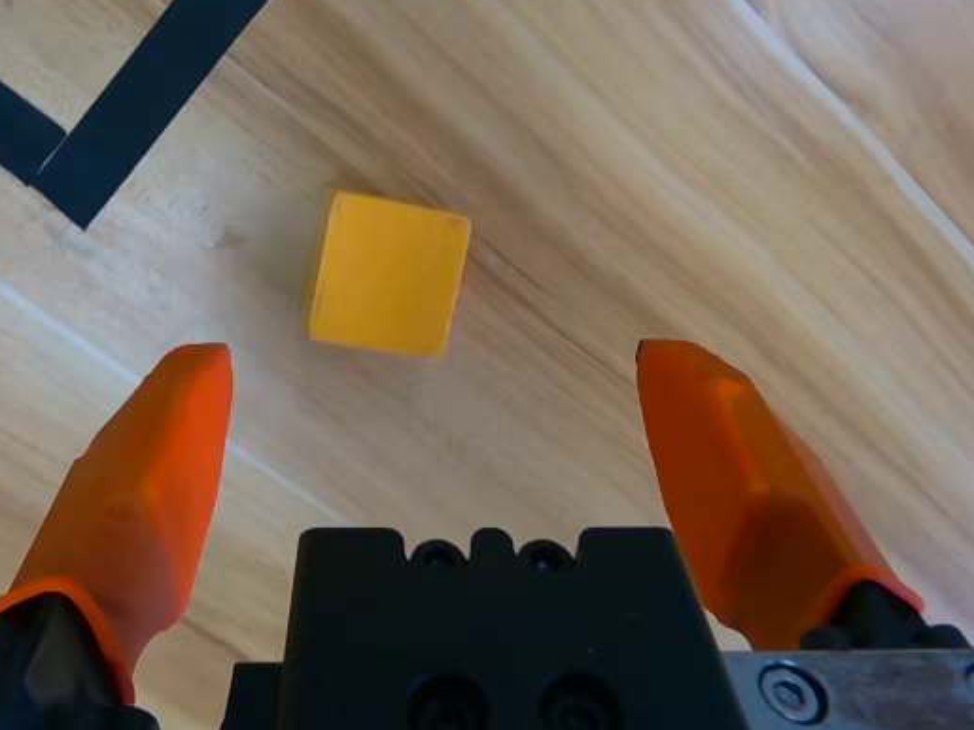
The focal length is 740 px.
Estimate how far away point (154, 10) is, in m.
0.212
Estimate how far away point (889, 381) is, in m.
0.278
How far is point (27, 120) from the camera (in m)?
0.213
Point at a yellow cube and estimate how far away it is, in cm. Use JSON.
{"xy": [388, 273], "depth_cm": 20.0}
